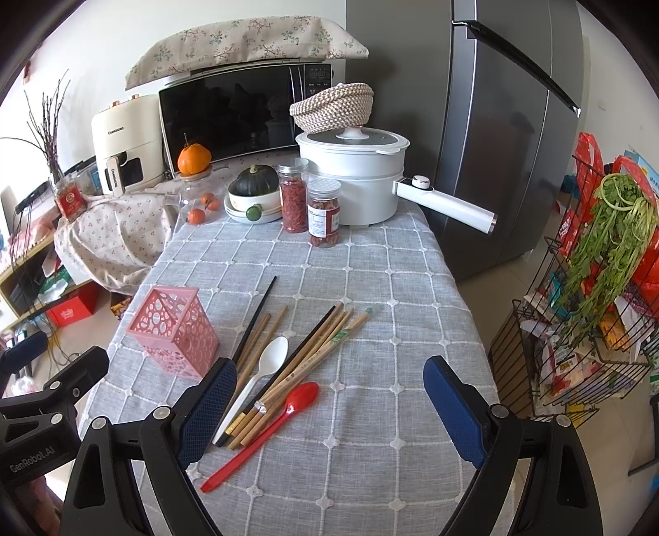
Order the long handle seen at (449,205) and the green squash seen at (254,190) by distance to the camera: which is closest? Reply in plain English.
The long handle is closer.

Order the pink perforated utensil basket seen at (173,332) and the white spoon seen at (263,367) by distance to the camera: which is closest? Reply in plain English.
The pink perforated utensil basket is closer.

Order the surface at (305,302) and the red spoon seen at (267,429) by distance to the camera: which is closest? Reply in plain English.
The red spoon seen at (267,429) is closer.

Order the surface at (245,438) and the surface at (134,309) by distance to the camera: which is closest? Reply in plain English.
The surface at (245,438) is closer.

Order the surface at (337,468) and the surface at (217,322) by distance to the camera: which is closest? Reply in plain English.
The surface at (337,468) is closer.

Order the surface at (259,495) and the surface at (406,290) by distance to the camera: which is closest? Reply in plain English.
The surface at (259,495) is closer.

